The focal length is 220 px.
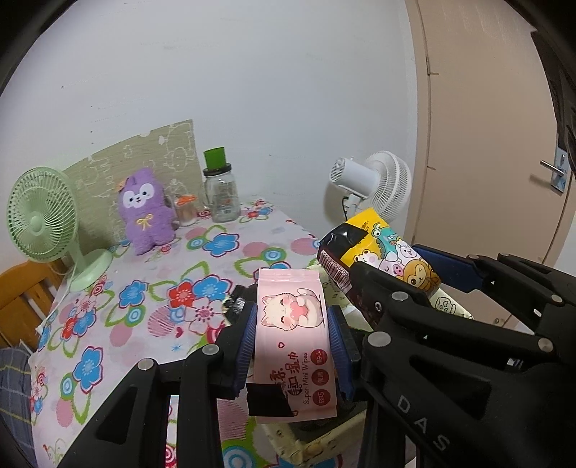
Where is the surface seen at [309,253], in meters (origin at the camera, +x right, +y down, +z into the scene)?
(0.036, 0.004, 0.412)

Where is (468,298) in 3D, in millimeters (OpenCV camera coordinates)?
(1004, 265, 935)

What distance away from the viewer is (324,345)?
0.348ft

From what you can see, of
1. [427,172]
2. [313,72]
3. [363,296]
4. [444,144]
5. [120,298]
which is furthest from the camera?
[427,172]

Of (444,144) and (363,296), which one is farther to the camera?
(444,144)

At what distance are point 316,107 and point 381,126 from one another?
357 mm

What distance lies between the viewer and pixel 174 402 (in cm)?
17.8

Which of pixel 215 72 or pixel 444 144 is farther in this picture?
pixel 444 144

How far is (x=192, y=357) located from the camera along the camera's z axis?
0.230 feet

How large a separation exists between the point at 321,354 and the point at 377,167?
738 mm

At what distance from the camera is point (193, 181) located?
23.00 inches

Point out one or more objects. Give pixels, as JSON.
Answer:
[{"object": "green desk fan", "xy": [43, 220]}]

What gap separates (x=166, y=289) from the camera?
0.35 metres

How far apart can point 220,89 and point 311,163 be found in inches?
16.14

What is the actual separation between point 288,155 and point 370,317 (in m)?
0.69

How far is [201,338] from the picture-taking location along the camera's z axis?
0.27 meters

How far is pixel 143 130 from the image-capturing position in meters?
0.43

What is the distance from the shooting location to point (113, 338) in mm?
259
